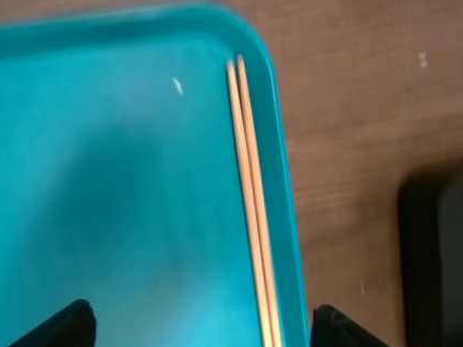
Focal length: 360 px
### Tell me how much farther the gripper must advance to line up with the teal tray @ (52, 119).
0.131 m

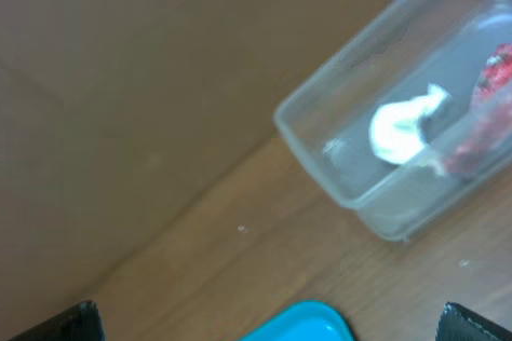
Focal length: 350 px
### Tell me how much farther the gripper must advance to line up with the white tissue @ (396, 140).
0.303 m

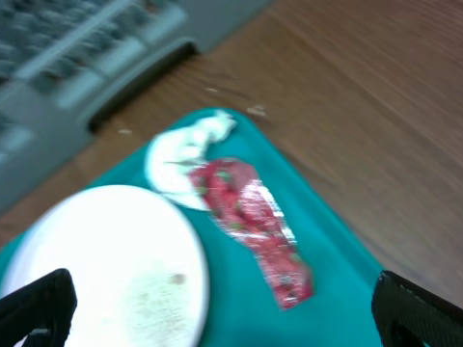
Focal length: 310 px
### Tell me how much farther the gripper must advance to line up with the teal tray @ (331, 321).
0.101 m

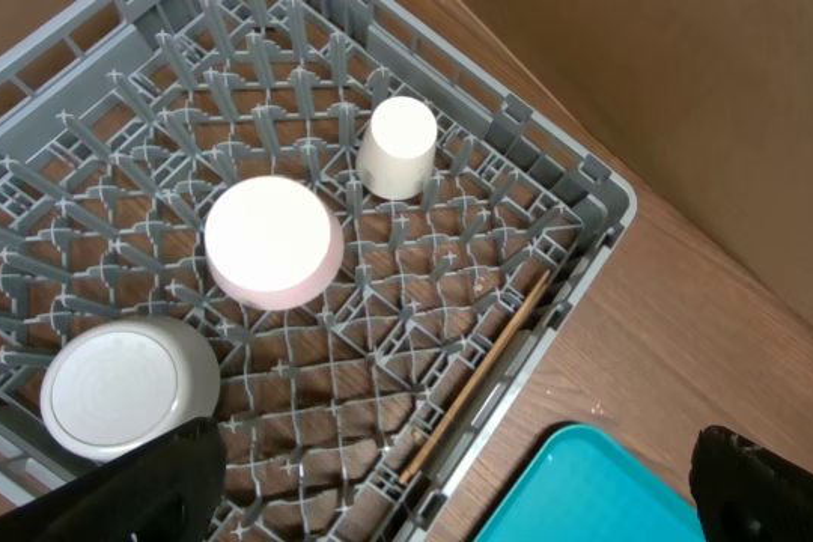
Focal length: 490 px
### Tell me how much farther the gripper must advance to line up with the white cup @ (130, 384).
0.208 m

